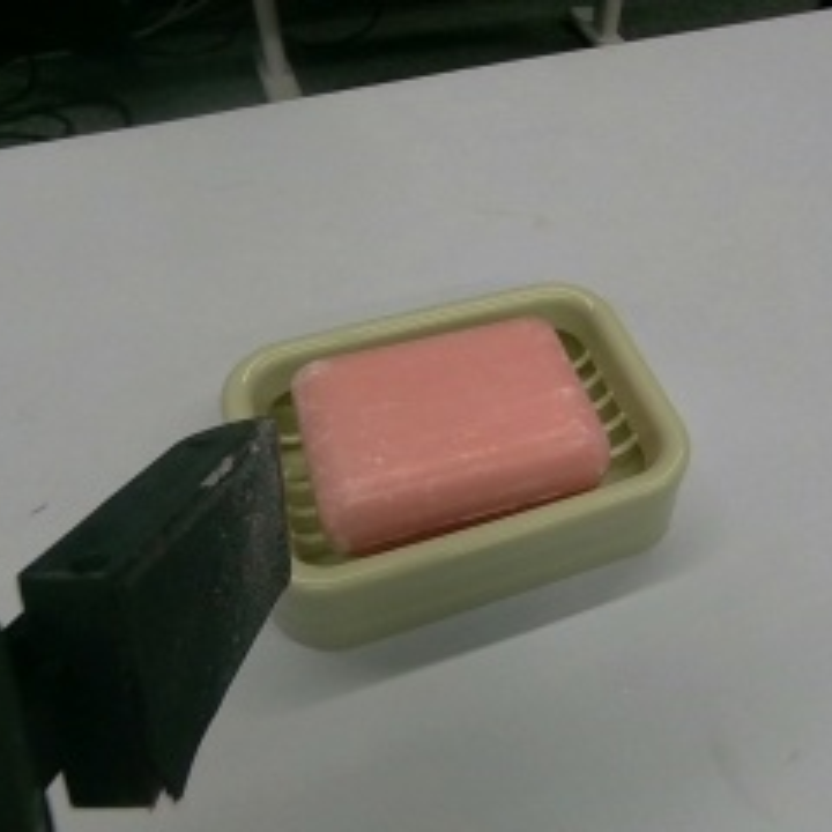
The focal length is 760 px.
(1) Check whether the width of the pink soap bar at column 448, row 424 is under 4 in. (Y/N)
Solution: Y
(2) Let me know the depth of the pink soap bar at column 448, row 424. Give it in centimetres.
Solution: 19.5 cm
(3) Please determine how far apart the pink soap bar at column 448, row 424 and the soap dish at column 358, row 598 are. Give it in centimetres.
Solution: 4.9 cm
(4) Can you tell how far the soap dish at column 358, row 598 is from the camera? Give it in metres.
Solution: 0.187 m
